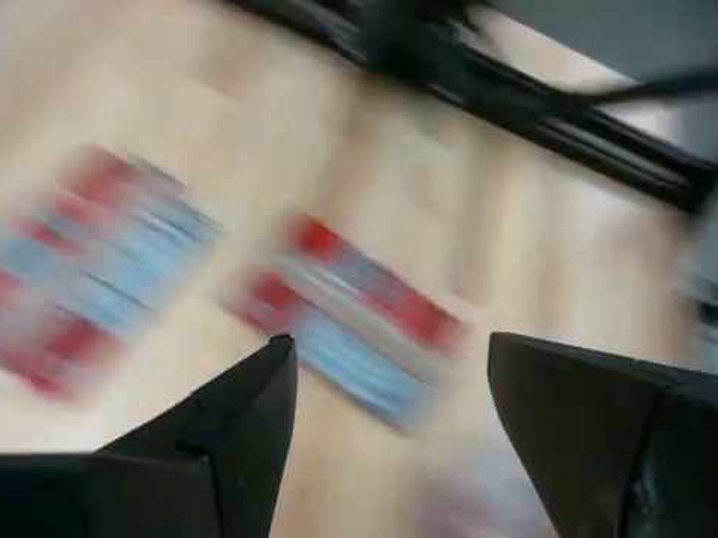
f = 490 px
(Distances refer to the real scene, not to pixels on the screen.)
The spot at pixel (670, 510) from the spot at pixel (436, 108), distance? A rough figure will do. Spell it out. fifty-one centimetres
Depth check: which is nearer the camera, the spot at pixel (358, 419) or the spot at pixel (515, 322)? the spot at pixel (358, 419)
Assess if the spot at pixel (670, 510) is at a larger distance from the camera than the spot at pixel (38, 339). no
